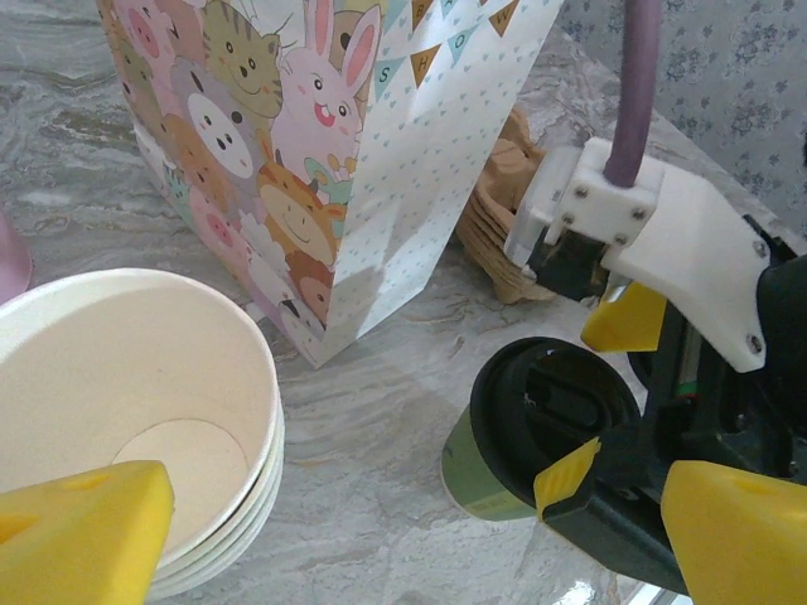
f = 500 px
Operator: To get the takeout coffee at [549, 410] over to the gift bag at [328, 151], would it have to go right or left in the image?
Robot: left
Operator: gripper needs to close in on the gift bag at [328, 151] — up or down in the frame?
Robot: up
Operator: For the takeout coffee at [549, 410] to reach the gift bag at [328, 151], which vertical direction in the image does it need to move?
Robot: up
